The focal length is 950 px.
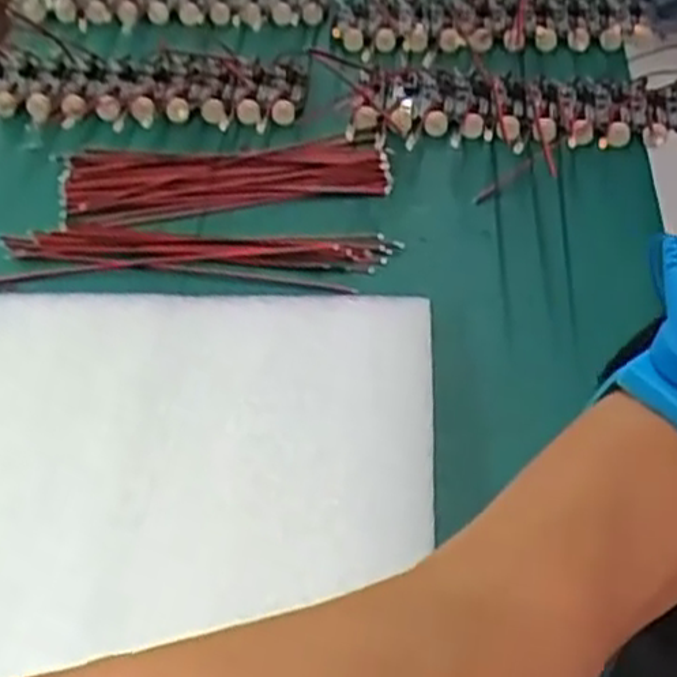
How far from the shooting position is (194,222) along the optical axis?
1.268ft

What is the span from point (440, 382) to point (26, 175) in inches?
8.30

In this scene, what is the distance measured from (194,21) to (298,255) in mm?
185

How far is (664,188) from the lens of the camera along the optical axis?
74.4 centimetres

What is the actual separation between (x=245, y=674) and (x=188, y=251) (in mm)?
265

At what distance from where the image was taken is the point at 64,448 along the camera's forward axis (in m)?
0.299

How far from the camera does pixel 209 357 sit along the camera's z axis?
1.055 ft

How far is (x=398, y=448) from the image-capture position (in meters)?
0.290

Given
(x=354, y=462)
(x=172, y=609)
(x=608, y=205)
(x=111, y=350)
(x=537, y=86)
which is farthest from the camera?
(x=537, y=86)

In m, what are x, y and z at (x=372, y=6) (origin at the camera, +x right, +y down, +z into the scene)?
(0.018, -0.172, 0.491)

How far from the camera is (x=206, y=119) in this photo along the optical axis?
434mm

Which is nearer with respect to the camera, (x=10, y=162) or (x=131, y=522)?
(x=131, y=522)

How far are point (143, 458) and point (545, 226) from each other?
0.610ft

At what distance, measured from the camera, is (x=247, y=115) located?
1.403 ft

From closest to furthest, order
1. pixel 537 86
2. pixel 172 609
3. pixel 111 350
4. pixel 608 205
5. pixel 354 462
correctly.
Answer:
pixel 172 609 < pixel 354 462 < pixel 111 350 < pixel 608 205 < pixel 537 86

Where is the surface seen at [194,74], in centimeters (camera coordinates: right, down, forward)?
(-6.9, -12.6, 45.7)

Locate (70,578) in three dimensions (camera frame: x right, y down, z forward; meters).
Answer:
(-0.074, 0.067, 0.267)

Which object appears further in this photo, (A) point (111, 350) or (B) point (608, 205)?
(B) point (608, 205)

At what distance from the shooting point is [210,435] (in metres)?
0.300

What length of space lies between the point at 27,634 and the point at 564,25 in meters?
0.379

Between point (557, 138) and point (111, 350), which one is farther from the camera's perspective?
point (557, 138)

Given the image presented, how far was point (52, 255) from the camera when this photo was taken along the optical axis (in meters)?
0.373

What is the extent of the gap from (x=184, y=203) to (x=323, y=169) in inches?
2.33
